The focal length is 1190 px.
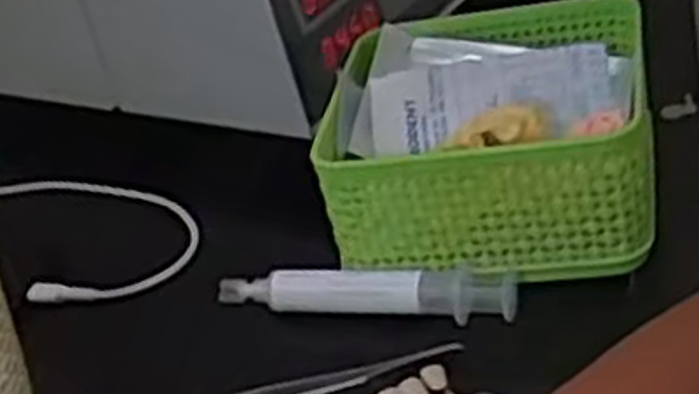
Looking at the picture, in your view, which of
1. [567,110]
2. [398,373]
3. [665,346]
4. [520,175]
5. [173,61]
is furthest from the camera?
[173,61]

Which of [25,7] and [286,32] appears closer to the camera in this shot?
[286,32]

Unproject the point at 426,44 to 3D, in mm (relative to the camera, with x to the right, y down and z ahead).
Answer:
(35, -71, 558)

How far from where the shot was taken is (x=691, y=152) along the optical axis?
578 millimetres

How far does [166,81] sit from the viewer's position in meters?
0.61

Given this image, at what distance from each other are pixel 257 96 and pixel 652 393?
1.006ft

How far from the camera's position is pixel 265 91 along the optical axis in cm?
57.0

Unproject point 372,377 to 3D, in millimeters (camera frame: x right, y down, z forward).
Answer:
(8, 63, 411)

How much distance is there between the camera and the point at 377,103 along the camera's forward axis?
528 millimetres

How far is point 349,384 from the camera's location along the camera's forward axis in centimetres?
41.0

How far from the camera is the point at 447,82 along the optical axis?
534 millimetres

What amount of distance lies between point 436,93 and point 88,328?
7.51 inches

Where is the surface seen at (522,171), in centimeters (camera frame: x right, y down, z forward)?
(6.5, -0.9, 45.1)

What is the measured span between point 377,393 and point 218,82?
0.24 meters

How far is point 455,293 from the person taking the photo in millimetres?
468

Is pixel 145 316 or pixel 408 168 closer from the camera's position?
pixel 408 168

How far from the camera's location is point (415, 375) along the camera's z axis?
403 mm

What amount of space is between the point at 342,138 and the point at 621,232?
0.421ft

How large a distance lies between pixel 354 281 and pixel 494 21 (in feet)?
0.50

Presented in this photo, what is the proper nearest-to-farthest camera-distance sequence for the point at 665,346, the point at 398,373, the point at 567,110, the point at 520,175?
the point at 665,346, the point at 398,373, the point at 520,175, the point at 567,110

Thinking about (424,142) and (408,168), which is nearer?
(408,168)

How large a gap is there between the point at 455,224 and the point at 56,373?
20.4 cm

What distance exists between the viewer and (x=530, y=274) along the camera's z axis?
478 mm
